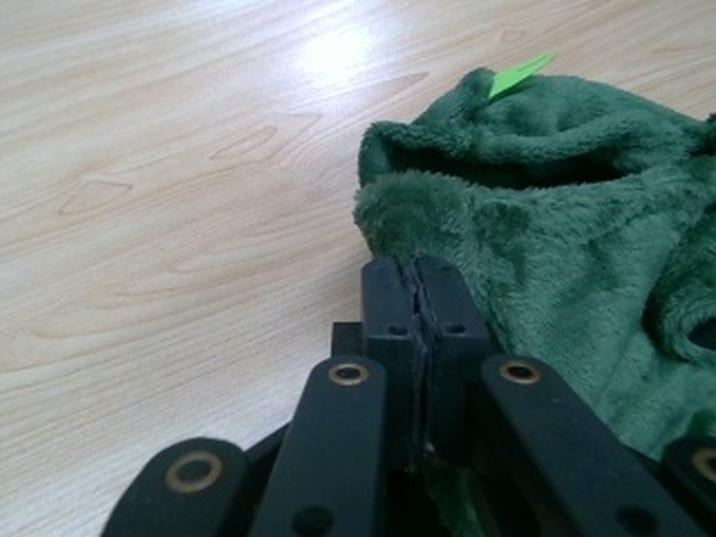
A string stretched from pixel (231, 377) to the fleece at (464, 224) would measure 4.4 in.
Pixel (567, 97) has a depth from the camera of 5.7 in.
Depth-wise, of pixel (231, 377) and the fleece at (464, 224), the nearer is the fleece at (464, 224).
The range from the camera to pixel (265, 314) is 7.6 in.
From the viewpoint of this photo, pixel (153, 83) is 10.0 in away.
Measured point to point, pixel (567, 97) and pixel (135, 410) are 6.9 in apart.
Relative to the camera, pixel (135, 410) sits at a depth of 6.6 in.
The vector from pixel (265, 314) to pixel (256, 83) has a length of 5.4 in.
